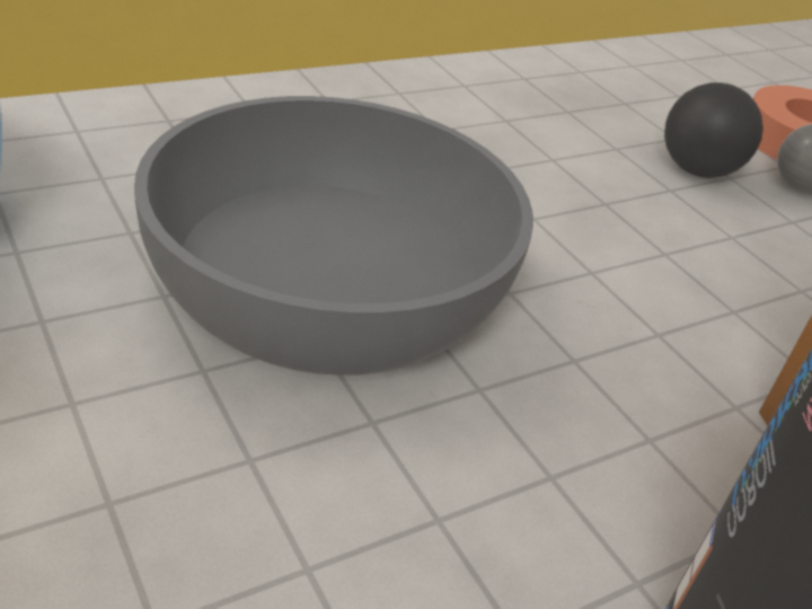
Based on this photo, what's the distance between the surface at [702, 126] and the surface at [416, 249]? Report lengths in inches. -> 6.3 inches
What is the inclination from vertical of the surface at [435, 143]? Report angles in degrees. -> 4 degrees
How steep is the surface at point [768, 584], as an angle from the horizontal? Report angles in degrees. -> 90 degrees
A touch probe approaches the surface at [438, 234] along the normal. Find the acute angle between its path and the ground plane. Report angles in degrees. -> 90 degrees
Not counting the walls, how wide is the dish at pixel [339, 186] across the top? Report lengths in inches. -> 5.3 inches
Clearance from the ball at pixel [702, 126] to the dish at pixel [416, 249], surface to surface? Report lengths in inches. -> 4.8 inches
